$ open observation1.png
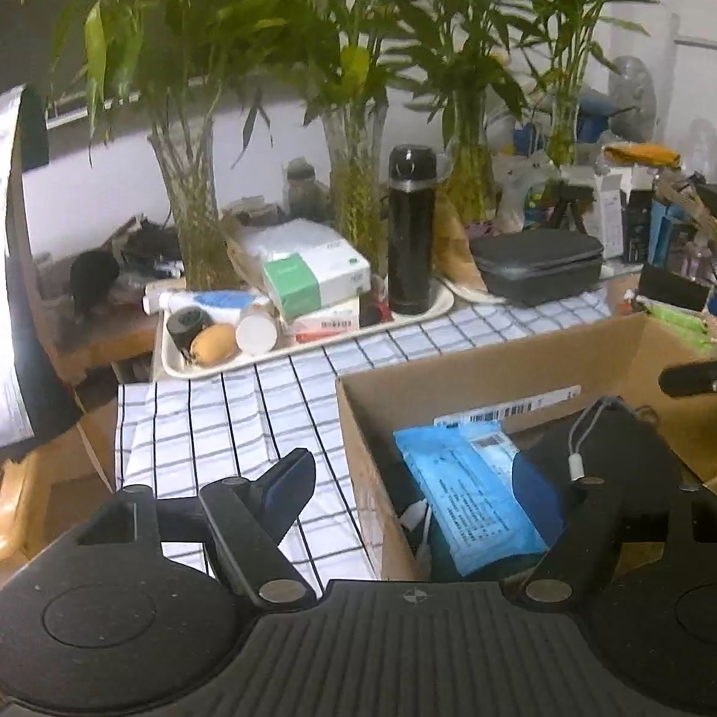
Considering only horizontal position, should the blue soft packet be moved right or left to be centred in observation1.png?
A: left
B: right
A
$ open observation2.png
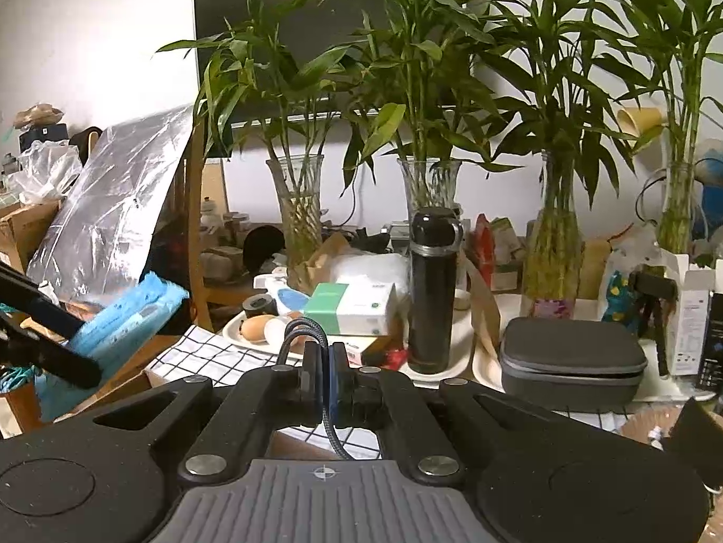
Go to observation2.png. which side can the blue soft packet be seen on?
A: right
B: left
B
